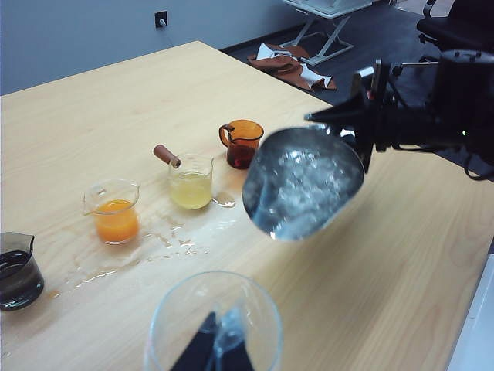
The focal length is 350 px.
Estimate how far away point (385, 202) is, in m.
0.560
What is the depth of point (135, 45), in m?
2.160
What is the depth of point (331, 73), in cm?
282.5
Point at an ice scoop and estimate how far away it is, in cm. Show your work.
Pixel: (303, 181)
Edges: (261, 145), (334, 216)
Size in pixels = √((334 − 261)² + (216 − 145)²) = 102 px
Physical size ≈ 11.7 cm
Depth = focal length × physical size ÷ size in pixels = 350 × 11.7 ÷ 102 = 40.1 cm
